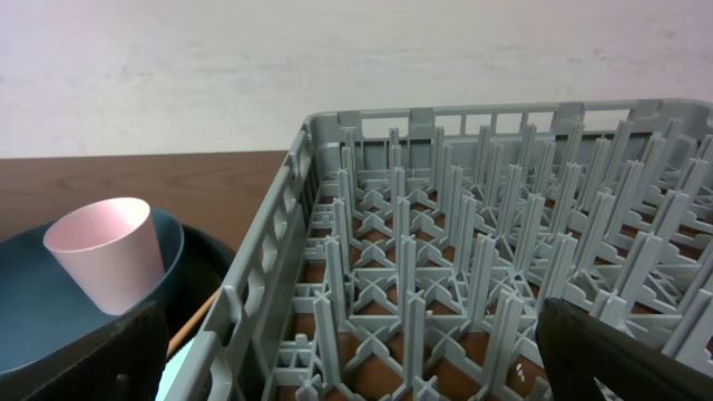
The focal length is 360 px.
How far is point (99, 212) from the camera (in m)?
0.319
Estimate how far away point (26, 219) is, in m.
0.475
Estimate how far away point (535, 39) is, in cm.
51.2
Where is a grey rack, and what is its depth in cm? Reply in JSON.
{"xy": [431, 224], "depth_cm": 38.3}
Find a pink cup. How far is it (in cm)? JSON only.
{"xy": [123, 261], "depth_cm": 28.4}
